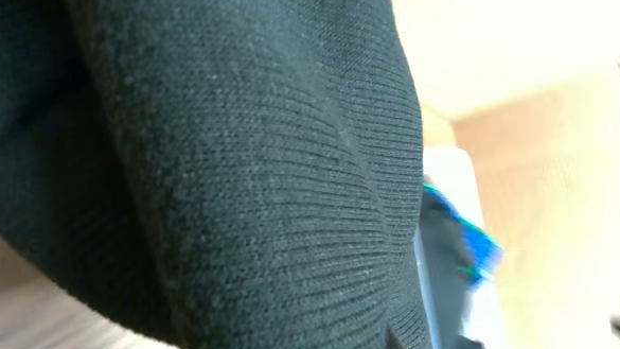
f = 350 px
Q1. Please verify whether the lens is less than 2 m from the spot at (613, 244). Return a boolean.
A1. true

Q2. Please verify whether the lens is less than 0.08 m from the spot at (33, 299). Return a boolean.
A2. false

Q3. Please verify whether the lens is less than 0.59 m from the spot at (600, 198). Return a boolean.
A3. false

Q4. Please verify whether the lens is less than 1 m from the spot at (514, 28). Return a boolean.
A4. true

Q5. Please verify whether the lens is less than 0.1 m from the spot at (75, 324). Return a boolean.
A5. false

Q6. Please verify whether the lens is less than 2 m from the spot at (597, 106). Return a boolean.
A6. true

